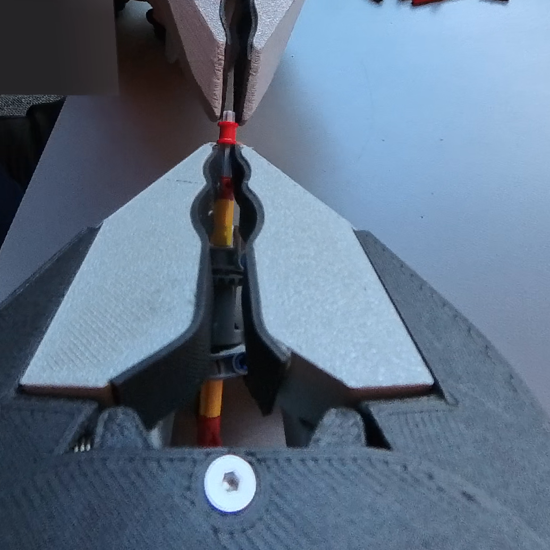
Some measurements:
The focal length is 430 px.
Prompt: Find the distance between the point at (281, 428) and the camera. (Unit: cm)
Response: ~16.7 cm

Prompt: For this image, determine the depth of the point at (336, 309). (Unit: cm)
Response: ~8.1 cm

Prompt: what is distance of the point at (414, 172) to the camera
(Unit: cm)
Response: ~20.2 cm

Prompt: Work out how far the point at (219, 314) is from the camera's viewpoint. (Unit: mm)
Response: ~144 mm

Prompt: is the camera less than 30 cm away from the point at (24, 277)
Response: Yes

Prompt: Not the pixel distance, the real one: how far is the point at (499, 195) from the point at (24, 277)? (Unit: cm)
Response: ~22.0 cm

